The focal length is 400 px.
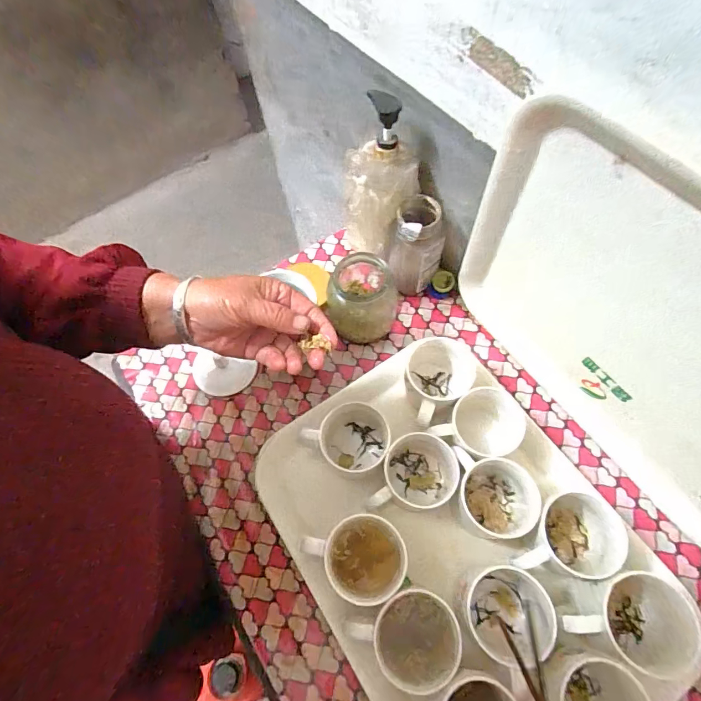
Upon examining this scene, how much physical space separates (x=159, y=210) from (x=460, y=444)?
5.194 ft

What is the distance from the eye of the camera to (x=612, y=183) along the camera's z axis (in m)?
0.31

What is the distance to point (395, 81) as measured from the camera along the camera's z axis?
452mm

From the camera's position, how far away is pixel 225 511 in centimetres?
47.0

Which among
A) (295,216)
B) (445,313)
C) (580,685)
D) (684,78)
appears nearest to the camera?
(684,78)

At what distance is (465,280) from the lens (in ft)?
1.76

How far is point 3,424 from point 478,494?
0.47m

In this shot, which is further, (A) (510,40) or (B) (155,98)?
(B) (155,98)

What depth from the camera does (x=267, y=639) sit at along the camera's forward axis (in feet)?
1.36

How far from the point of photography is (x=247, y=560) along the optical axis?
0.45m

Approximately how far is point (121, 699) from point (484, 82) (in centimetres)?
69.8

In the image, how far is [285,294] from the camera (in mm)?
348

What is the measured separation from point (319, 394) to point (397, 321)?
0.15 meters

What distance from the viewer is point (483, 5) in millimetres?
316

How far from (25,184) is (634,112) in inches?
72.07

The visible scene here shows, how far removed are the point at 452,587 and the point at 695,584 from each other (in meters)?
0.26

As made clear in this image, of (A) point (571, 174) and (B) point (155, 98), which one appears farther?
(B) point (155, 98)

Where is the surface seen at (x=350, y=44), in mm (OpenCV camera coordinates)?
(0, -367, 477)

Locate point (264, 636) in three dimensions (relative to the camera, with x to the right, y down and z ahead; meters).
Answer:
(-0.090, 0.300, 0.416)

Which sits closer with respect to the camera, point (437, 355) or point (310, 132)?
point (437, 355)

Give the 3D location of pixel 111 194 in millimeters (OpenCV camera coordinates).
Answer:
(-974, -636, 1614)

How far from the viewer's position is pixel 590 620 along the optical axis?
1.145ft

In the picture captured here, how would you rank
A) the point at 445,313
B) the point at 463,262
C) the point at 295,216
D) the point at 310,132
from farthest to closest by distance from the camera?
1. the point at 295,216
2. the point at 310,132
3. the point at 445,313
4. the point at 463,262
